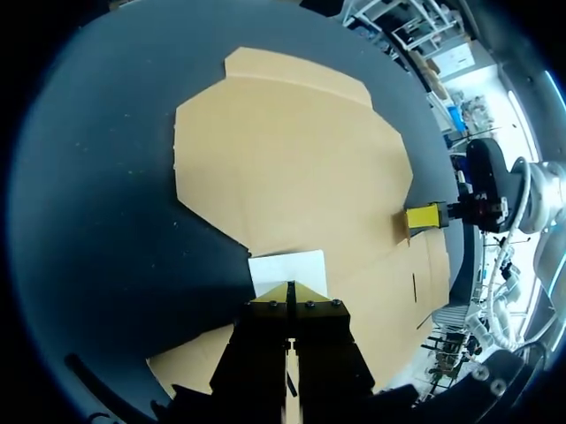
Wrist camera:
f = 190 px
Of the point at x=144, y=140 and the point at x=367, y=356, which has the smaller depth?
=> The point at x=144, y=140
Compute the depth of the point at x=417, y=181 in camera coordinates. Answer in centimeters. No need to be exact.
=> 24 centimeters
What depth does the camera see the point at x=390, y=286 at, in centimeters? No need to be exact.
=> 17 centimeters
